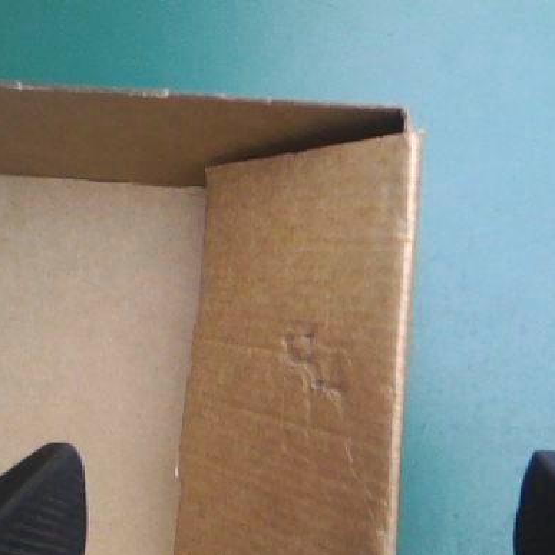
Estimate how much forward motion is left before the fingertips draw level with the box @ (157, 280). Reply in plain English.

About 199 mm along the axis.

Estimate how far the box @ (157, 280) sits to the left or right of the gripper tips. Reply in plain English.

That's 63 mm to the left.

